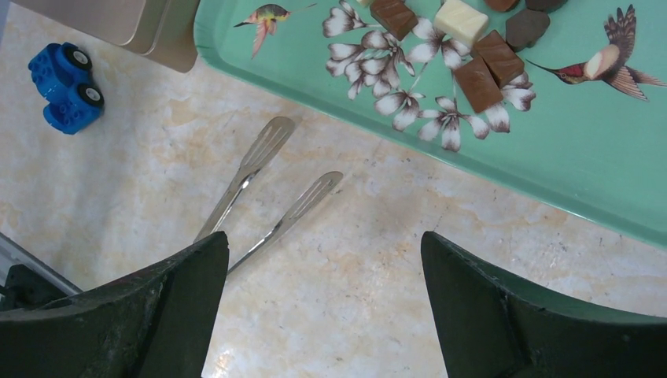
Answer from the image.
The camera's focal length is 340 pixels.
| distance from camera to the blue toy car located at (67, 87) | 36.8 cm |
